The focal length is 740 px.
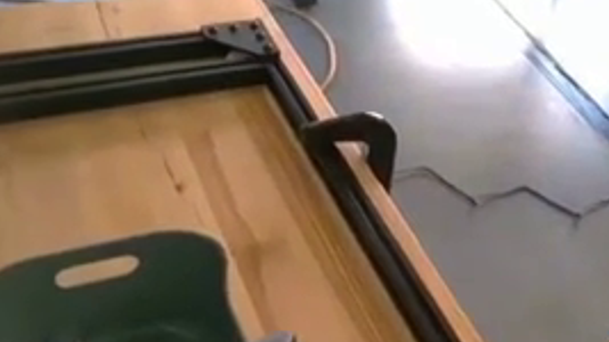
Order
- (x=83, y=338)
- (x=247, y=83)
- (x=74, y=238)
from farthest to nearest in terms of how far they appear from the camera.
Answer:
1. (x=247, y=83)
2. (x=74, y=238)
3. (x=83, y=338)

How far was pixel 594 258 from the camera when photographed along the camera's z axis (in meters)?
1.712

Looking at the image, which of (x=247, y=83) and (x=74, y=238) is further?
(x=247, y=83)

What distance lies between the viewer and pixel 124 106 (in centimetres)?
67.2

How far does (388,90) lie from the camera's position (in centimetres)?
218.0

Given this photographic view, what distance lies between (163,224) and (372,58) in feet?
5.906

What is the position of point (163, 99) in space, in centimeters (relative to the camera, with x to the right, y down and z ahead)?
(-12.2, -6.2, 68.2)

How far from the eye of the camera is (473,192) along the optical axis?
186.8cm

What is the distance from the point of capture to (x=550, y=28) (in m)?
2.515

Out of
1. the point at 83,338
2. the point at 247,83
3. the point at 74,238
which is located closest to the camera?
the point at 83,338

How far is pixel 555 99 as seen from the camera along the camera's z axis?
2.204 m

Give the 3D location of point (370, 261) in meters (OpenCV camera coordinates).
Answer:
(0.051, 0.068, 0.551)

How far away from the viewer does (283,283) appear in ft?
1.746

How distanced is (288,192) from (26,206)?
19.5 centimetres

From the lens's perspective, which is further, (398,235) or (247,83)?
(247,83)

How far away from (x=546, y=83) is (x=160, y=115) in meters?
1.840

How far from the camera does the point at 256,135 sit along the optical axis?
653 millimetres

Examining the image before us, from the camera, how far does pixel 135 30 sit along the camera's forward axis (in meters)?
0.746

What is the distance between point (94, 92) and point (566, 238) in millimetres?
1396

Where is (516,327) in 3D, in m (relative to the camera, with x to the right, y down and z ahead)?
(0.465, 0.341, 1.547)

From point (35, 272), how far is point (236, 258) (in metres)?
0.152

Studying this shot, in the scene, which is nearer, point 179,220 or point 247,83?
point 179,220

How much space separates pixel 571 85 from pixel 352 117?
1.856 meters
